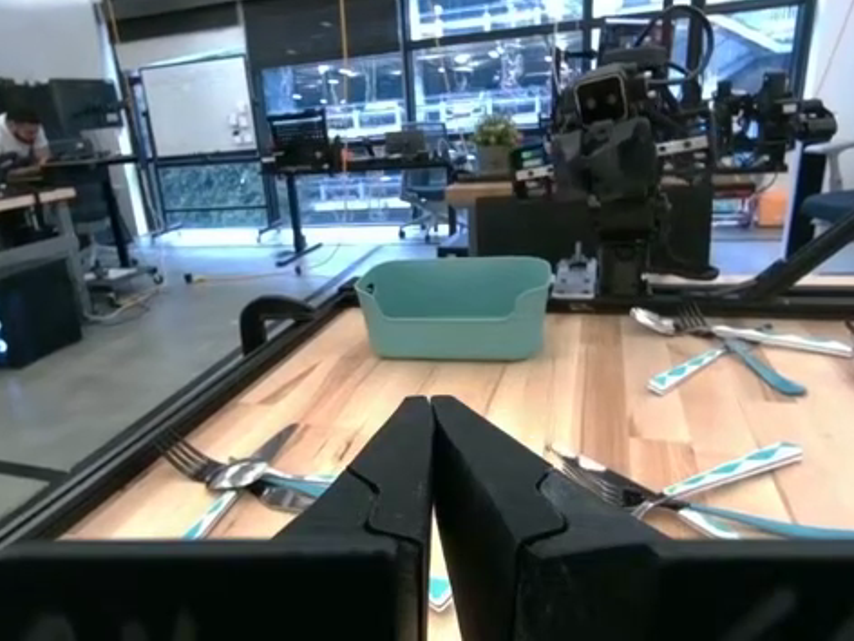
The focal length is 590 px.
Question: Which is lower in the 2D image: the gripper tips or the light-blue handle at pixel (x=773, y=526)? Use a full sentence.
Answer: In the 2D image, the light-blue handle at pixel (x=773, y=526) appears lower than the gripper tips.

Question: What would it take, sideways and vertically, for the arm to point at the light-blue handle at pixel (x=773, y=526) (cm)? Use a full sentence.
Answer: In its own frame, the gripper should go toward the light-blue handle at pixel (x=773, y=526) by 22.1 cm to the right and 17.3 cm down.

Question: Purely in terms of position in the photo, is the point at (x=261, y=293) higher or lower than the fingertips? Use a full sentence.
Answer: The point at (x=261, y=293) is higher in the photo.

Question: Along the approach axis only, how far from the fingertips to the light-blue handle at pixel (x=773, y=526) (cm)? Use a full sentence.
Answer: The remaining forward travel before the fingers are even with the light-blue handle at pixel (x=773, y=526) is 18.2 cm.

